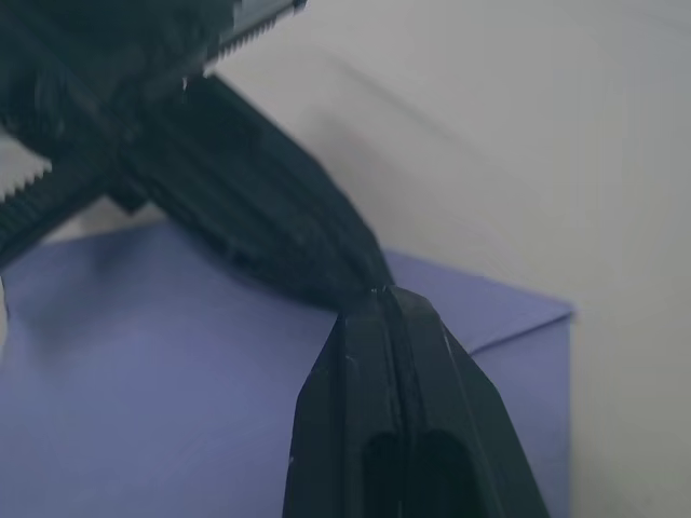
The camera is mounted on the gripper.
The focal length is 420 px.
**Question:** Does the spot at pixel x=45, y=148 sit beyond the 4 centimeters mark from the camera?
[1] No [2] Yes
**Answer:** 2

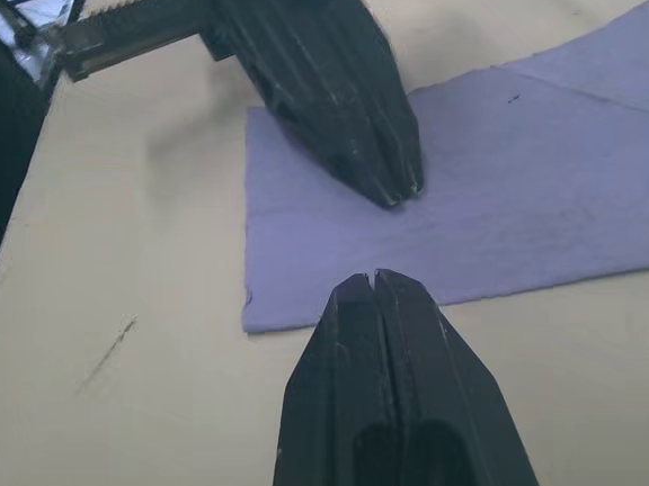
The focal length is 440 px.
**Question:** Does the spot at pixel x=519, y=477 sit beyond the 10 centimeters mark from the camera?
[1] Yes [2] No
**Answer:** 2

